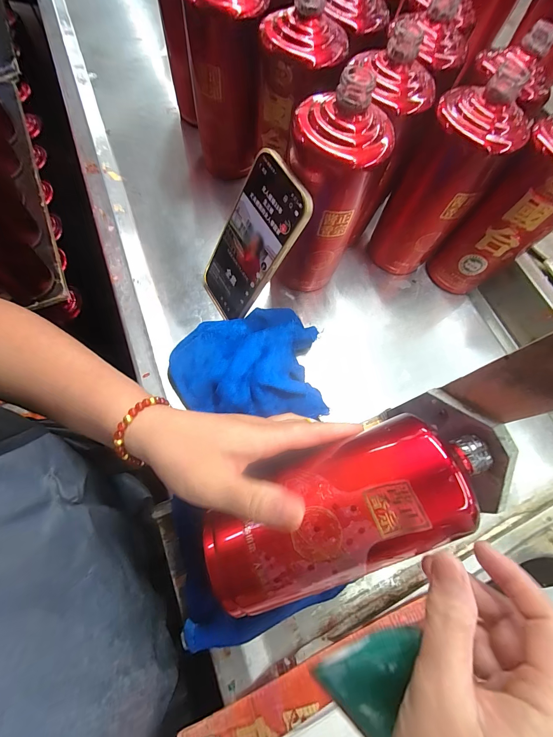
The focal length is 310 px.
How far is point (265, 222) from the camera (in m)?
0.30
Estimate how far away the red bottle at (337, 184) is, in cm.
30.1
